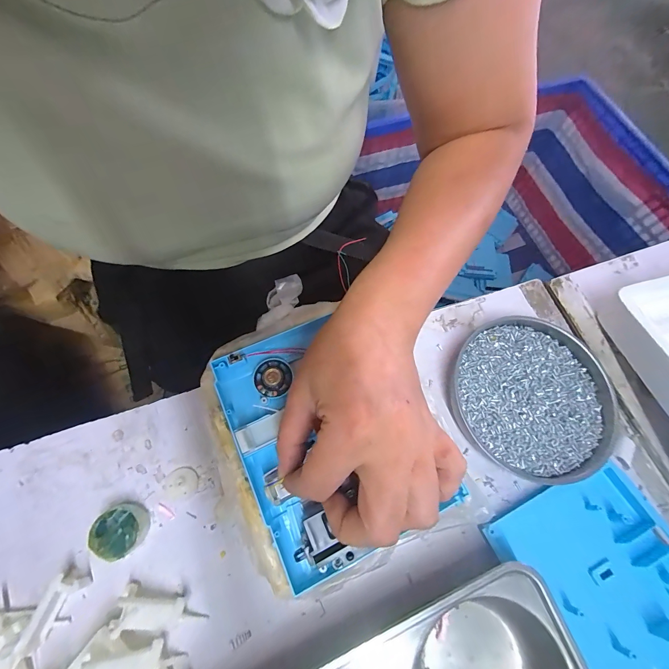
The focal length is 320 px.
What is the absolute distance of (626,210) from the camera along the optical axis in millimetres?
836

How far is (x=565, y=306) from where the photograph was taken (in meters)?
0.32

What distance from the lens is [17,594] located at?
0.22 metres

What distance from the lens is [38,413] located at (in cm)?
72.6

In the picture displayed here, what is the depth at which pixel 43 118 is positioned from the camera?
0.15 meters

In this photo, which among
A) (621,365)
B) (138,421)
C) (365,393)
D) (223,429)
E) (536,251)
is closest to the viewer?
(365,393)

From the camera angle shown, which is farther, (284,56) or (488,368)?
(488,368)

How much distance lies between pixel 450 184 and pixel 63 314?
59.4 cm

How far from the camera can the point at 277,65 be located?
16.7 centimetres

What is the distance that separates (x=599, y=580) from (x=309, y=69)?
390mm

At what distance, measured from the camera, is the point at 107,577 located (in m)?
0.23

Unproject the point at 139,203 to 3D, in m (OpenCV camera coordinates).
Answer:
(-0.120, -0.080, 0.197)

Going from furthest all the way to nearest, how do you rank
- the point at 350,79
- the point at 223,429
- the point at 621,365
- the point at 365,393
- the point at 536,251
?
the point at 536,251
the point at 621,365
the point at 223,429
the point at 350,79
the point at 365,393

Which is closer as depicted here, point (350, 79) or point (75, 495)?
point (350, 79)

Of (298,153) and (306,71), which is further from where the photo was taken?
(298,153)

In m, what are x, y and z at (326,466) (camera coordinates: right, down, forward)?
(-0.004, 0.064, 0.156)

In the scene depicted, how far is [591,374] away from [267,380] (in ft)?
0.92

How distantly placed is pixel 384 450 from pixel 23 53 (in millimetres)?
232

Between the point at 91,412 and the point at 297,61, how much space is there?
895 mm

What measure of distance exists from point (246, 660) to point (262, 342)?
0.709ft

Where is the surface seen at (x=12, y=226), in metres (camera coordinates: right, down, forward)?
(-0.431, -0.144, 0.428)

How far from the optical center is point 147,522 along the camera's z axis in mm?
238

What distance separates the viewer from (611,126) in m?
0.84
